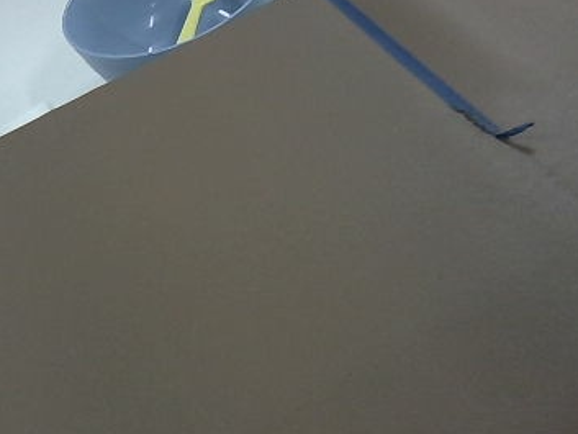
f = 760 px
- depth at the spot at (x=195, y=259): 43cm.
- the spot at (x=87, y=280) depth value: 44cm.
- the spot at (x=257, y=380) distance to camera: 37cm.
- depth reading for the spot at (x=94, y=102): 56cm.
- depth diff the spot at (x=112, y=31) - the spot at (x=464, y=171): 27cm.
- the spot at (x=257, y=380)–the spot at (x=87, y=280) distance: 13cm.
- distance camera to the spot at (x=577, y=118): 43cm.
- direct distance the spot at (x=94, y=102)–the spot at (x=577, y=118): 33cm.
